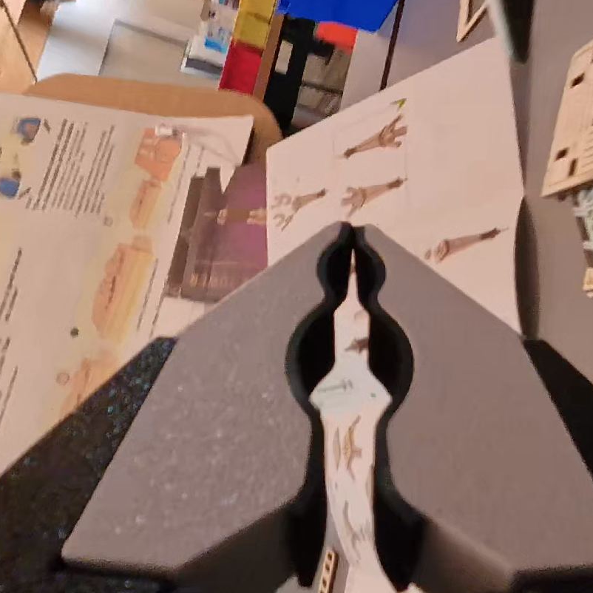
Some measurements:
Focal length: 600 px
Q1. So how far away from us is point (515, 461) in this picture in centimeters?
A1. Around 7.4 centimetres.

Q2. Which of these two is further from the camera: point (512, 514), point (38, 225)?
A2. Point (38, 225).

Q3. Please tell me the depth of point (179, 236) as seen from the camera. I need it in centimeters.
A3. Around 44.3 centimetres.

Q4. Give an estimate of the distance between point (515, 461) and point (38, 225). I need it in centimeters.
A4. Around 46.7 centimetres.

